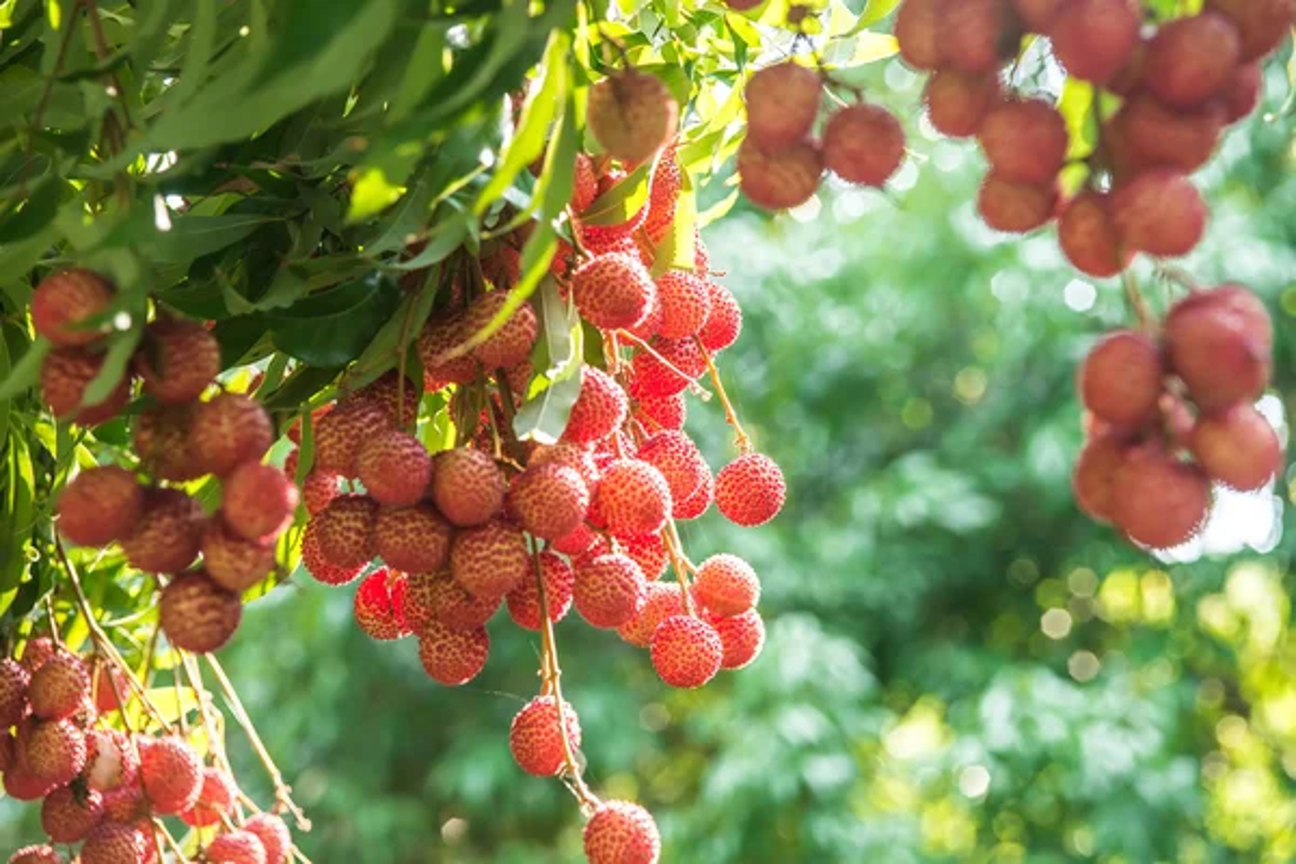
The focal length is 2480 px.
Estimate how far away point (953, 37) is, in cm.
83.1
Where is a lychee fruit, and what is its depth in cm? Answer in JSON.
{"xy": [1221, 346], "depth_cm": 77.9}
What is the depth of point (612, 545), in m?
1.086
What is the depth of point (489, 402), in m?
1.064
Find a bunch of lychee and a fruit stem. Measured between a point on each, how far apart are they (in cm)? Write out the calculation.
Bunch of lychee: pixel (167, 461), depth: about 90.9 cm
Fruit stem: pixel (556, 690), depth: about 109.3 cm
Gap across the image: about 17.0 cm
Depth gap = 109.3 - 90.9 = 18.4 cm
Total distance = sqrt(gap across the image^2 + depth gap^2) = sqrt(17.0^2 + 18.4^2) = 25.1 cm
